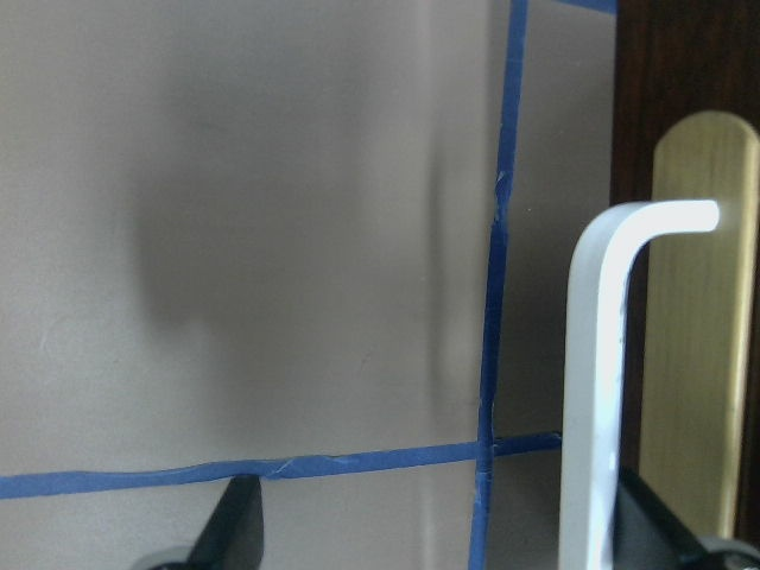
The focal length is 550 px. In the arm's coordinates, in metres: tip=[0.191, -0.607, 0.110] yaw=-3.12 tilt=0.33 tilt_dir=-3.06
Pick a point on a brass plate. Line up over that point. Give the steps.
Brass plate: pixel (700, 331)
Spot straight below the gripper: (332, 384)
Gap right in the picture ≈ 0.071 m
Gap up in the picture ≈ 0.043 m
Picture right, in the arm's axes = (cos(yaw), sin(yaw)) = (cos(-3.12), sin(-3.12)) = (-1.000, -0.022)
Picture up, in the arm's axes = (-sin(yaw), cos(yaw)) = (0.022, -1.000)
Move = gap right × picture right + gap up × picture up = 0.071 × (-1.000, -0.022) + 0.043 × (0.022, -1.000) = (-0.070, -0.045) m
New position = tip + move = (0.191, -0.607) + (-0.070, -0.045) = (0.121, -0.652) m
Distance to move = √((-0.070)² + (-0.045)²) = 0.083 m
Lined up before the move (within 0.02 m)? 0.083 ≥ 0.02, so no
